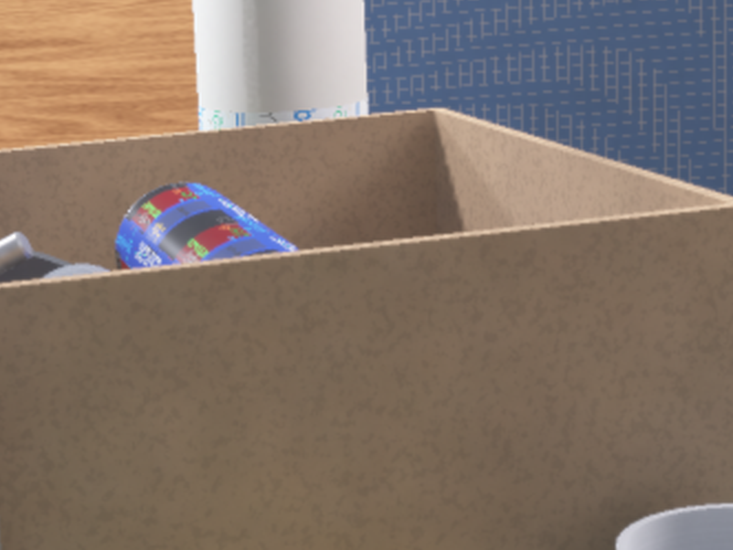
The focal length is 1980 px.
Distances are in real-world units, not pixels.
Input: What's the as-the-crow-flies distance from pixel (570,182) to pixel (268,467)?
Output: ~20.5 centimeters.
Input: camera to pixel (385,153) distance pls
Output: ~86.7 centimeters.
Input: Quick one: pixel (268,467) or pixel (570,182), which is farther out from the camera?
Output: Pixel (570,182).
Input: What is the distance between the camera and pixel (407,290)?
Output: ~60.4 centimeters.
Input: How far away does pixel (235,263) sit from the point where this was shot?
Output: ~58.3 centimeters.
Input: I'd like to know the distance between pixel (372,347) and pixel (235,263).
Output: ~5.2 centimeters.
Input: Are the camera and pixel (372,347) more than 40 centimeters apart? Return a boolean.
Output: True
